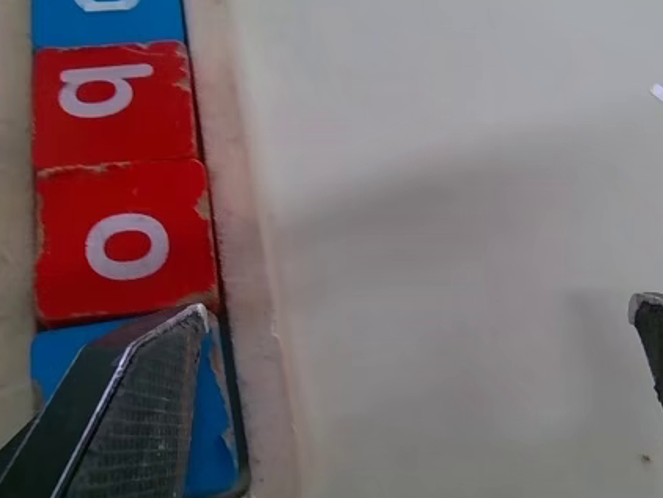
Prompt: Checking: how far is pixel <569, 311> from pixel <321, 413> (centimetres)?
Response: 5.9

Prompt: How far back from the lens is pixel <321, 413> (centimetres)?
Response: 11.6

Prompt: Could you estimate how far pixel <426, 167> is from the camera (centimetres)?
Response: 14.5

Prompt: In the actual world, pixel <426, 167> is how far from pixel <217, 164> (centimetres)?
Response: 4.8

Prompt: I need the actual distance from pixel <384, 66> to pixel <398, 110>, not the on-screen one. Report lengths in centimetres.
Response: 1.4

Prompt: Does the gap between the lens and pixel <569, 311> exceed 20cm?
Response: nope

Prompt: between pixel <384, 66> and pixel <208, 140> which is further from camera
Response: pixel <384, 66>

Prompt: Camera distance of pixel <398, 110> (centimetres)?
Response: 15.1

